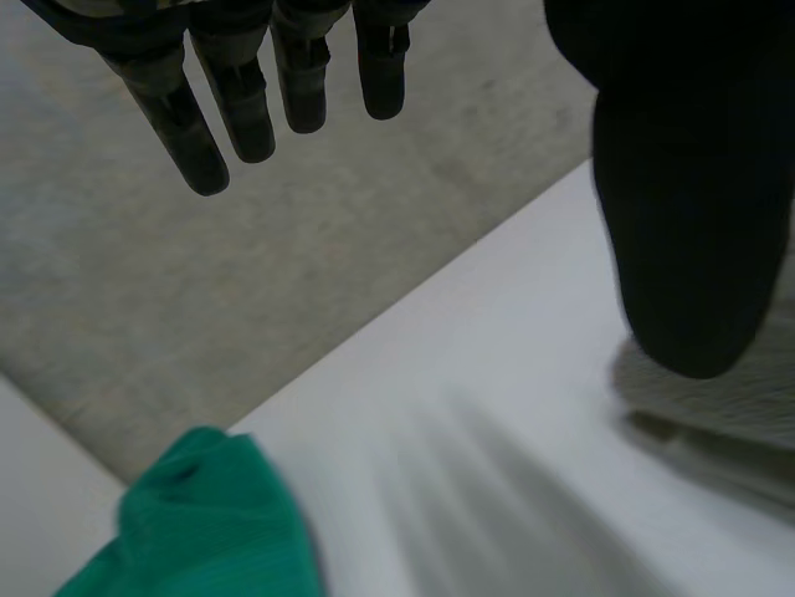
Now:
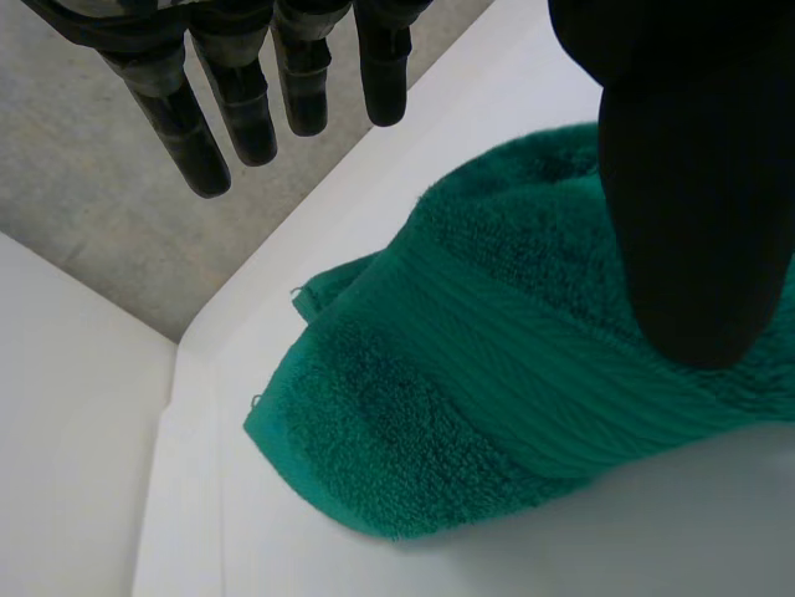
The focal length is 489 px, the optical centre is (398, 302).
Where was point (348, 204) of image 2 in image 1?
[295, 425]
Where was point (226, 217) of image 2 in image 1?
[208, 398]
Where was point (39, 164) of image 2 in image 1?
[66, 346]
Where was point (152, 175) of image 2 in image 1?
[153, 361]
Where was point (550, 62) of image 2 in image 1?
[447, 366]
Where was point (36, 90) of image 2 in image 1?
[80, 294]
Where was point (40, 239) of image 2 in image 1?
[51, 402]
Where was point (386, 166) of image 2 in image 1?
[331, 398]
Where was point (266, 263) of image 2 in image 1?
hidden
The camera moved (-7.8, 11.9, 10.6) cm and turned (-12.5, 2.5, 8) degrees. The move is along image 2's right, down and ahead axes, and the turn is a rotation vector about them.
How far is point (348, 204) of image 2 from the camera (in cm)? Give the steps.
In image 1: (295, 425)
Lens distortion: small
Corrected for the turn = (295, 425) rotated by (12.5, -2.5, -8) degrees = (287, 331)
Disparity in y = 331 - 204 = 127 px
Pixels from centre = 331 - 302 = 29 px
Depth = (focal length · move down - pixels from centre · move ahead) / disparity = (489 · 11.9 - 29 · 10.6) / 127 = (5819.1 - 307.4) / 127 = 5511.7 / 127 = 43.4 cm
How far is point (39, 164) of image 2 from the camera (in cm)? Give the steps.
In image 1: (66, 346)
Lens distortion: small
Corrected for the turn = (66, 346) rotated by (12.5, -2.5, -8) degrees = (38, 288)
Disparity in y = 288 - 164 = 124 px
Pixels from centre = 288 - 302 = -14 px
Depth = (focal length · move down - pixels from centre · move ahead) / disparity = (489 · 11.9 - (-14) · 10.6) / 124 = (5819.1 - (-148.4)) / 124 = 5967.5 / 124 = 48.1 cm
